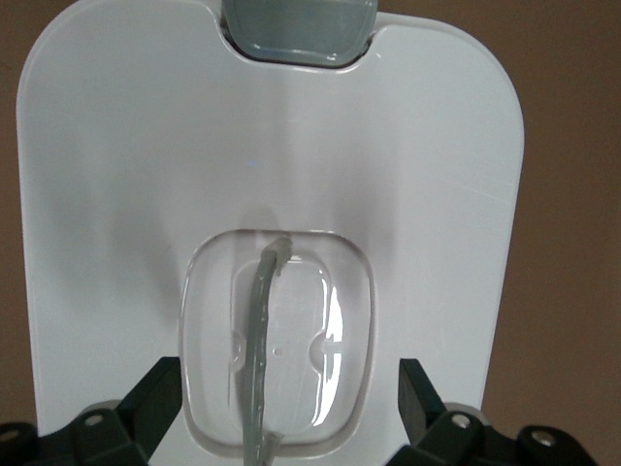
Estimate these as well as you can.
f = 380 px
[INFO] depth of point [451, 197]: 180mm
[INFO] point [135, 405] vs point [418, 121] nearer camera: point [135, 405]
[INFO] farther one between point [561, 269] and point [511, 120]: point [561, 269]
[INFO] point [212, 237] depth (from camera): 178mm
